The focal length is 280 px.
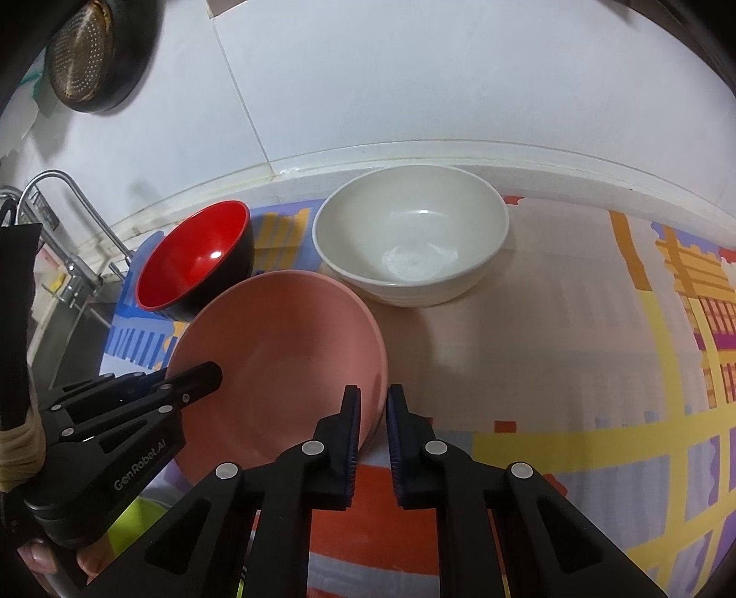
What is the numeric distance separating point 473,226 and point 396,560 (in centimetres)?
21.8

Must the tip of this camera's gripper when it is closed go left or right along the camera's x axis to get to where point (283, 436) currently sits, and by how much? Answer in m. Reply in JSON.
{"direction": "left", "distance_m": 0.053}

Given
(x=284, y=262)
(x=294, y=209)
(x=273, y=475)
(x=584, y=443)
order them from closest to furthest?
(x=273, y=475)
(x=584, y=443)
(x=284, y=262)
(x=294, y=209)

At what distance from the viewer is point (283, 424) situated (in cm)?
15.1

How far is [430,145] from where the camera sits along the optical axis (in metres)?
0.215

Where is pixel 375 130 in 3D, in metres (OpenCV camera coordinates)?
(0.002, -0.164, 0.212)

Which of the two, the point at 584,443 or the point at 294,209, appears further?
the point at 294,209

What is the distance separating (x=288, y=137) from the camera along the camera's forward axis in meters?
0.223

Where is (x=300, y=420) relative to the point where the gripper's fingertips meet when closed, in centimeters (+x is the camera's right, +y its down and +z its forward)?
(-4.2, 2.3, 2.1)

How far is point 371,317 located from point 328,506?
80 mm

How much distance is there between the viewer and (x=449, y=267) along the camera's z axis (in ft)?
0.637

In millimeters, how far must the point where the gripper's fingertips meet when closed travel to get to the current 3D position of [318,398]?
41

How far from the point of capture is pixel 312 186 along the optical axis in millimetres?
256

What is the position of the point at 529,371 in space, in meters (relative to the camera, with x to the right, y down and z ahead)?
(0.093, 0.033, 0.148)

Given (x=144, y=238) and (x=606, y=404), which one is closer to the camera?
(x=606, y=404)

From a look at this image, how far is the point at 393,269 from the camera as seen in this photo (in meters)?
0.205

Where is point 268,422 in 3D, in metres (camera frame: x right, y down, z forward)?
(-0.061, 0.062, 0.151)

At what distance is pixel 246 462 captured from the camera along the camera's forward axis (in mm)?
132

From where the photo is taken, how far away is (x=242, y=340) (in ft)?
0.511

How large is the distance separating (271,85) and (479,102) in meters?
0.178

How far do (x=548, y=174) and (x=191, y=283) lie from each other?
340 mm

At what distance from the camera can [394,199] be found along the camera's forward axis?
21.2 cm

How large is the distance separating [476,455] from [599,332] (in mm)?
120

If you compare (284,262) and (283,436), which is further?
(284,262)

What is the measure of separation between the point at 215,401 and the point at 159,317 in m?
0.170

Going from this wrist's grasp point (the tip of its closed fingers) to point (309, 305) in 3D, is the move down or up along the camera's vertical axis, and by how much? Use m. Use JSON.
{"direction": "up", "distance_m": 0.042}

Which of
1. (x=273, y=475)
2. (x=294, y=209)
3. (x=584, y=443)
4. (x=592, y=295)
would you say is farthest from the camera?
(x=294, y=209)
